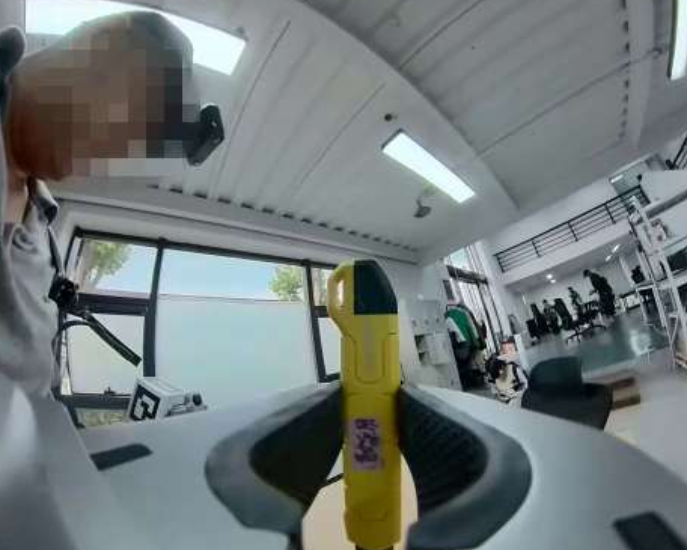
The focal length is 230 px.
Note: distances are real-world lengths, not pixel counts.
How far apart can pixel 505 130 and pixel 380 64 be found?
57.77 inches

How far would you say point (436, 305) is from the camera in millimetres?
3170

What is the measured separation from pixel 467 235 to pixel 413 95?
2659mm

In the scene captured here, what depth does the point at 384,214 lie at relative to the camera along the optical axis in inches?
111.18

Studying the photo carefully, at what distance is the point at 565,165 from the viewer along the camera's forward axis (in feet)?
6.407

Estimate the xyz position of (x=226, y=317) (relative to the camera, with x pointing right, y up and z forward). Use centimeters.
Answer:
(-123.3, -44.1, 229.4)

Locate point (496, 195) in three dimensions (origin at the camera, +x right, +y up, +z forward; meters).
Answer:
(1.856, 0.991, 2.341)

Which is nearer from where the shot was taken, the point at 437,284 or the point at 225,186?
the point at 225,186

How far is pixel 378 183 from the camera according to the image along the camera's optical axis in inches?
89.12

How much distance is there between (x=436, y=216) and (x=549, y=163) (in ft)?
5.421

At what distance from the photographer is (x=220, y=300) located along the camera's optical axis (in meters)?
2.311

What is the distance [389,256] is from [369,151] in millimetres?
1942

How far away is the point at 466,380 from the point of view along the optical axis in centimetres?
343.2

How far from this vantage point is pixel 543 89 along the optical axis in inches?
45.47

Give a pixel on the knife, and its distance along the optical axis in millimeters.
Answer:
(369, 410), 99 millimeters

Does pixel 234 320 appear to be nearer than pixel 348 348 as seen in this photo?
No

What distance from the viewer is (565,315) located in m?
3.974

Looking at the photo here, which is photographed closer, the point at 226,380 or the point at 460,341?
the point at 226,380
